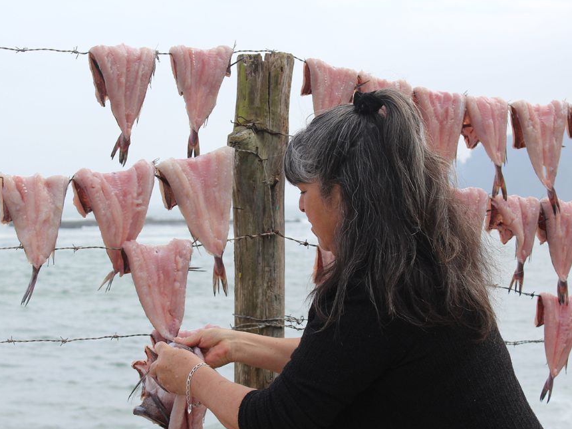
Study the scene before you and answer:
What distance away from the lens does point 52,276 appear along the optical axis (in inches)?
772

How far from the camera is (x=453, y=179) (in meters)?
2.05

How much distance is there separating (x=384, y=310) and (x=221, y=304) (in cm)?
1415

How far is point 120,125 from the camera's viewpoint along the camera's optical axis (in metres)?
2.44

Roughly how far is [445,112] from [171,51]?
1.19 m

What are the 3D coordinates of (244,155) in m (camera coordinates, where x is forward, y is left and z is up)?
(2.66, 0.16, 0.23)

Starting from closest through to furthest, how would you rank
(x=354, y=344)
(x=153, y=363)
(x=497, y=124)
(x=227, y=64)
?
(x=354, y=344) → (x=153, y=363) → (x=227, y=64) → (x=497, y=124)

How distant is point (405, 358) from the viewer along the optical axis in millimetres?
1728

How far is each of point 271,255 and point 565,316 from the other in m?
1.59

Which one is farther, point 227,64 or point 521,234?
point 521,234

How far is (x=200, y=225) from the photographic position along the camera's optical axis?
8.19 ft

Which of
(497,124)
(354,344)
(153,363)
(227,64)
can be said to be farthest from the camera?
(497,124)

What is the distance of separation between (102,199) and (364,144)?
39.7 inches

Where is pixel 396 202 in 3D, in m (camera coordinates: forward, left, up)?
(1.86, -0.29, 0.03)

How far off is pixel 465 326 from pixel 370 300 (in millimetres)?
266

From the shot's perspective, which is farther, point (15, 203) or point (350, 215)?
point (15, 203)

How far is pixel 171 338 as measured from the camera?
243cm

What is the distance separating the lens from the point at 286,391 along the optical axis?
1761mm

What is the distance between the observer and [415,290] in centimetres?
177

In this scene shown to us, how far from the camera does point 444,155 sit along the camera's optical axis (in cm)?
295

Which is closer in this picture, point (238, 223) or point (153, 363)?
point (153, 363)

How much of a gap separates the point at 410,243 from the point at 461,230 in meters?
0.20

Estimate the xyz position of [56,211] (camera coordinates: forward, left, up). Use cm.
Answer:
(233, 79, 1)
